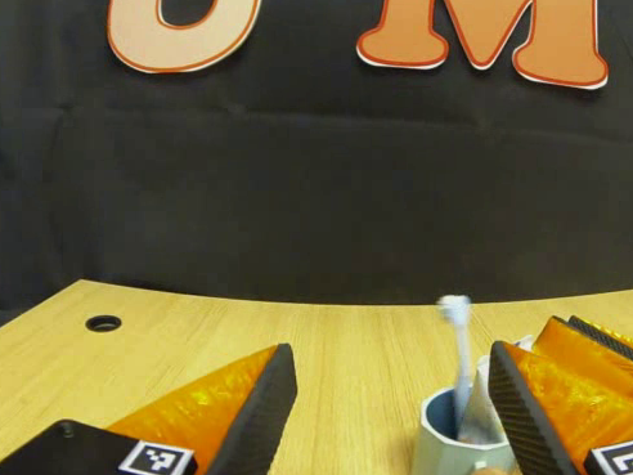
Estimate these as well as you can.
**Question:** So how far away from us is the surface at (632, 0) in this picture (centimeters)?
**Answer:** Maybe 40.8 centimeters.

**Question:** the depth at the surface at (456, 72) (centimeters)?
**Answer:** The surface at (456, 72) sits about 50.5 centimeters away.

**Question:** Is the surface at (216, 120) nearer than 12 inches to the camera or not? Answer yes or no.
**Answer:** no

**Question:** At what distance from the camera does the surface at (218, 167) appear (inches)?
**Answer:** Maybe 23.5 inches.

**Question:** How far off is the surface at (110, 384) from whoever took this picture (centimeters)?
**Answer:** Its depth is about 41.6 centimeters.

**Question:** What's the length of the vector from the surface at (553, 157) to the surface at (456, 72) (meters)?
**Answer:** The distance is about 0.209 meters.

